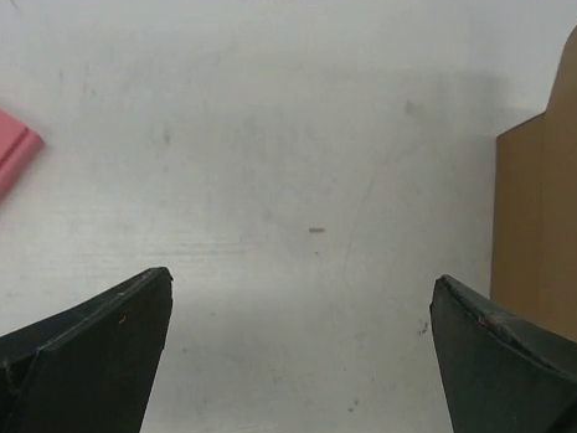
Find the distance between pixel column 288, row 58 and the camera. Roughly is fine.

About 372 mm

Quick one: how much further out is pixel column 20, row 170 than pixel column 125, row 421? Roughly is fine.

About 198 mm

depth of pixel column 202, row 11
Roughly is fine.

About 362 mm

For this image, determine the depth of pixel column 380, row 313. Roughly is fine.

About 361 mm

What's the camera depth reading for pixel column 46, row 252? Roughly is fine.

About 318 mm

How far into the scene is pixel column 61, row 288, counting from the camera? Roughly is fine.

About 316 mm

